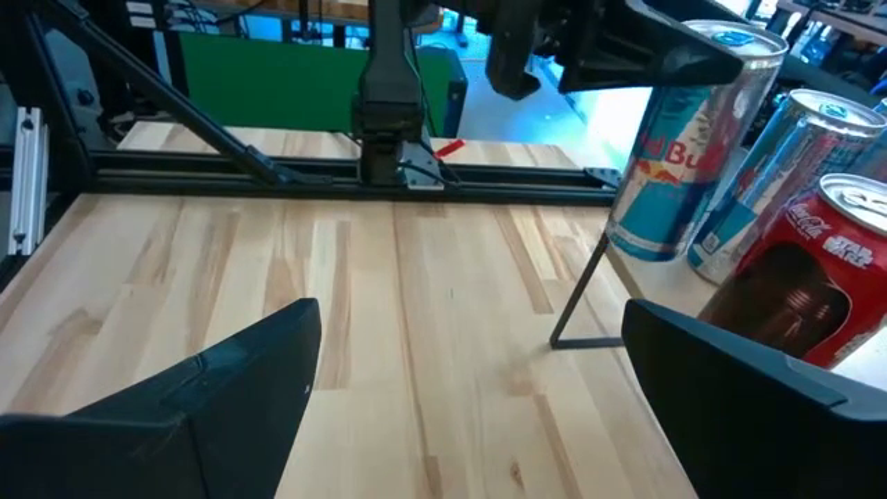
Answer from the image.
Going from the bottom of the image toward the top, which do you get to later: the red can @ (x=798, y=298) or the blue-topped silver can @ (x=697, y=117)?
the blue-topped silver can

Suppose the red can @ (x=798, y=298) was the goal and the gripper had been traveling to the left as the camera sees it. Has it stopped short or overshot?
overshot

